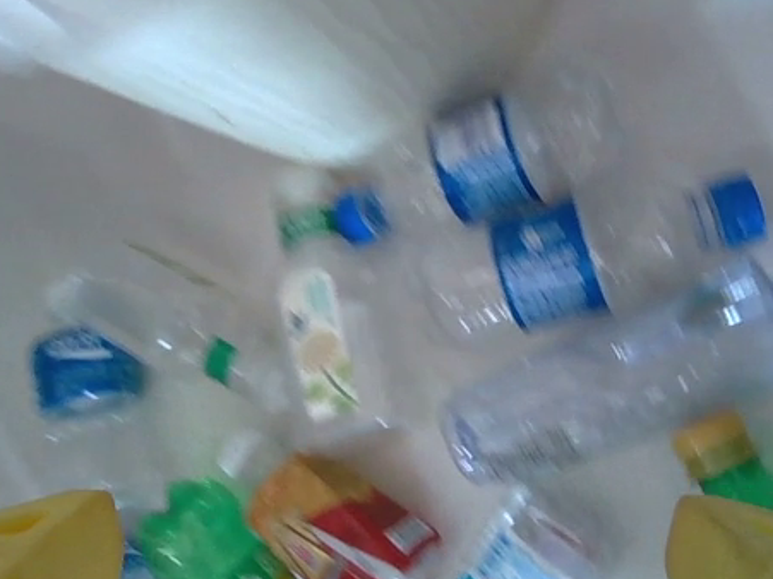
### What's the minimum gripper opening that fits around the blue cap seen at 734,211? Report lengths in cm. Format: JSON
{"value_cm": 1.9}

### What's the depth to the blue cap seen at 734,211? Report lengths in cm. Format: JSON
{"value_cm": 28.4}

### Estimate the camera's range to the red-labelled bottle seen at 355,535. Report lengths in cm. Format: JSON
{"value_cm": 32.3}

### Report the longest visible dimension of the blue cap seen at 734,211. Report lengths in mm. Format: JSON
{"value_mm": 29}

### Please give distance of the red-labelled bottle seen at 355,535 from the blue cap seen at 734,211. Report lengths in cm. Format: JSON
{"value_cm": 22.5}

